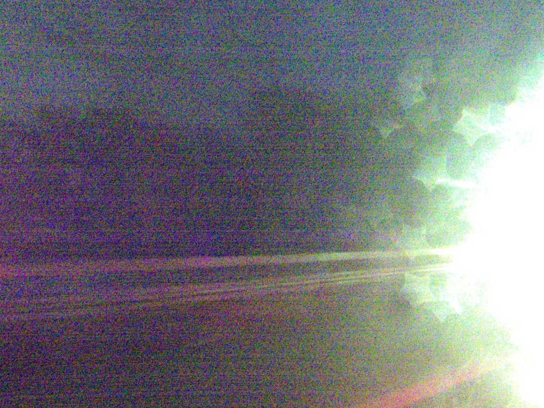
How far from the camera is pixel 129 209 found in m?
15.7

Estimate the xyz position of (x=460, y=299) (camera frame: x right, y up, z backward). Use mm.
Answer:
(4508, -2190, -11051)

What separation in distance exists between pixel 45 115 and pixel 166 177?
14.7 feet

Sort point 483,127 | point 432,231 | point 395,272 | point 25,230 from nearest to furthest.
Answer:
point 395,272 < point 25,230 < point 432,231 < point 483,127

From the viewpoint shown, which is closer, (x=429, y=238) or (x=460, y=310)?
(x=460, y=310)

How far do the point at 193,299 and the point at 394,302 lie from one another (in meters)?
4.82

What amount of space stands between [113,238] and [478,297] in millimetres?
10015

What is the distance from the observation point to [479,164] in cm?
3084

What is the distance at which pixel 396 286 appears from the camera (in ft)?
37.0

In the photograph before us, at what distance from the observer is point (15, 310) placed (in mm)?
5806

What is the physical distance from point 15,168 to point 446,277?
2542 inches

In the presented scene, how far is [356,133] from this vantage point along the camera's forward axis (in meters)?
58.0

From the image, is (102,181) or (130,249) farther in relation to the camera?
(102,181)

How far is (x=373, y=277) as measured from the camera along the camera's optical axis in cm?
1085

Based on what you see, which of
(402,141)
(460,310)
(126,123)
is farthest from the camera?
(402,141)

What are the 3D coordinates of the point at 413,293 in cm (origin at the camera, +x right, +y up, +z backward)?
(345, -210, -1126)

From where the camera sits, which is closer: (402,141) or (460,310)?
(460,310)

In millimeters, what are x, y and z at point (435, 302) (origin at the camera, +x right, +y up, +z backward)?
(3722, -2153, -10515)

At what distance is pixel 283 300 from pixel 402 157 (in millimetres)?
68585

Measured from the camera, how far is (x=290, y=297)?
9.17 metres

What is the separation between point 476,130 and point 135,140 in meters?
24.0

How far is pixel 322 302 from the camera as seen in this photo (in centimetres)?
952

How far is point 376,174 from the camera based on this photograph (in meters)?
61.6
